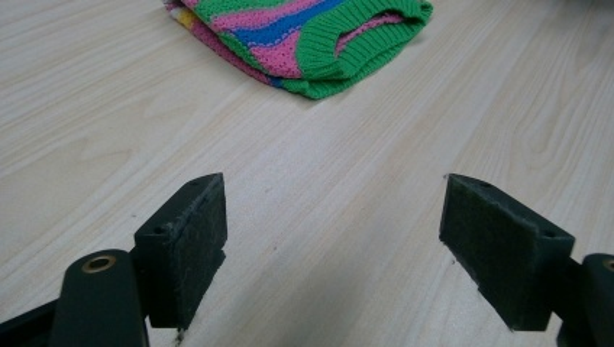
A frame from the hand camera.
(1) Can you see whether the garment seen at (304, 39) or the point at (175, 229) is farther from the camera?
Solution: the garment seen at (304, 39)
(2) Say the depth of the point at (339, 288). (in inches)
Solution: 5.1 in
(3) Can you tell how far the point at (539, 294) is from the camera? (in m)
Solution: 0.067 m
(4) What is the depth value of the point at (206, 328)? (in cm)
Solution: 11.7 cm
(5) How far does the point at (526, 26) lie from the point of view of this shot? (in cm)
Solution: 25.0 cm
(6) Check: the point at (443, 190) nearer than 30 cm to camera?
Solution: yes
